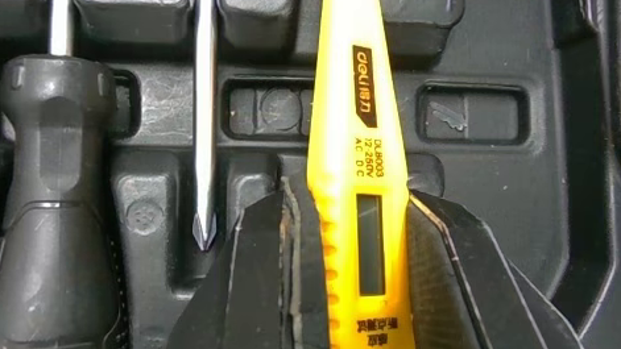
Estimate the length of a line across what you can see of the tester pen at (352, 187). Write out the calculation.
Actual size ≈ 1.8 cm
Edges: (309, 190), (407, 184)
Size in the image = √((407 - 309)² + (190 - 184)²) = 98 px
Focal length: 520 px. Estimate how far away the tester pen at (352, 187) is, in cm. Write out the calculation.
Distance from the camera = focal length × actual size / size in the image = 520 × 1.8 / 98 = 9.6 cm
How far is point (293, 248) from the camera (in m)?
0.076
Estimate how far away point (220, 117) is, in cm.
11.1
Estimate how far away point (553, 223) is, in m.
0.122
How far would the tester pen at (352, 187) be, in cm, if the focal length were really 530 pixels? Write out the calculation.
Distance from the camera = focal length × actual size / size in the image = 530 × 1.8 / 98 = 9.7 cm
